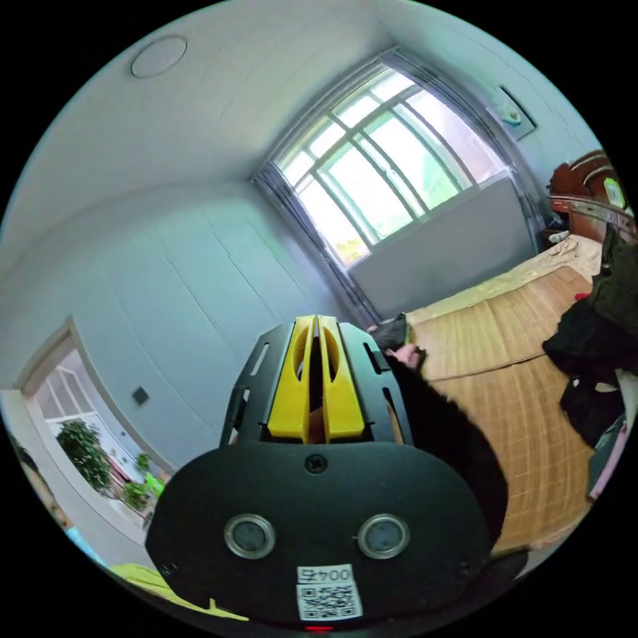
- What distance is the spot at column 229, row 224 from the camera at?
- Around 1.81 meters
- What is the direct line distance between the spot at column 244, row 282 and the spot at column 161, row 301?
- Around 0.79 meters
- Estimate the camera's range to the spot at column 312, row 238.
- Around 2.45 meters
- From where this photo was taken, how far away is the spot at column 244, row 282?
- Around 1.72 meters
